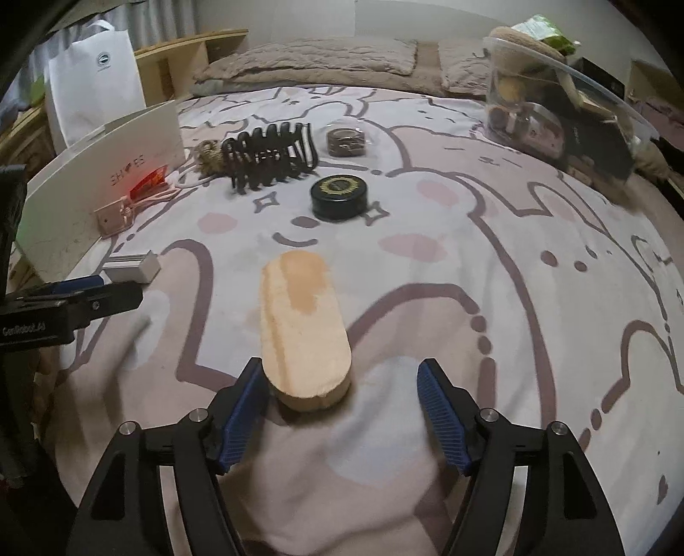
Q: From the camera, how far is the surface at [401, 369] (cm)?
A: Depth: 12.6 cm.
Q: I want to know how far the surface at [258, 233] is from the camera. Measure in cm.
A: It's roughly 19.9 cm from the lens.
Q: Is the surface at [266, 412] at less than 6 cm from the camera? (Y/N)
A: N
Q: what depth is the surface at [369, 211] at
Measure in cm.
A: The surface at [369, 211] sits about 21.2 cm away.
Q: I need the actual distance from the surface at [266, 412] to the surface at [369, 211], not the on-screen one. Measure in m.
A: About 0.170 m, straight-line.
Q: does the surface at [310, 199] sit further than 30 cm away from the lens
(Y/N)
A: N
